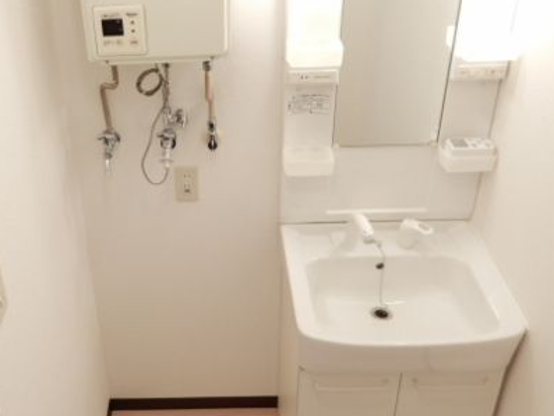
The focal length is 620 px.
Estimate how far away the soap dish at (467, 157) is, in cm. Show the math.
Endpoints: (437, 155), (497, 155)
Actual size: about 17.7 cm
Size in the image = 497 - 437 = 60 px
Distance = focal length * actual size / size in the image = 620 * 17.7 / 60 = 182.9 cm
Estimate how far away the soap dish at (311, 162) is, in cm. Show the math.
Endpoints: (282, 163), (334, 161)
Actual size: about 15.6 cm
Size in the image = sqrt((334 - 282)^2 + (163 - 161)^2) = 52 px
Distance = focal length * actual size / size in the image = 620 * 15.6 / 52 = 186.0 cm
